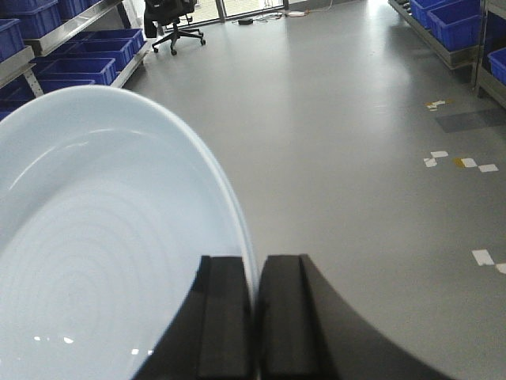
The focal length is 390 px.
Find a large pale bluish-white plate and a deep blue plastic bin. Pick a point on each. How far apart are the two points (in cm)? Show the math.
Large pale bluish-white plate: pixel (116, 198), depth ≈ 19.2 cm
Deep blue plastic bin: pixel (11, 41), depth ≈ 225.1 cm
Offset across the image ≈ 152.7 cm
Depth offset = 225.1 - 19.2 = 205.9 cm
Straight-line distance = √(offset across the image² + depth offset²) = √(152.7² + 205.9²) = 256.3 cm
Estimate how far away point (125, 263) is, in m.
0.20
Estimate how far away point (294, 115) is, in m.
2.43
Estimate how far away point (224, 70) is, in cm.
351.1
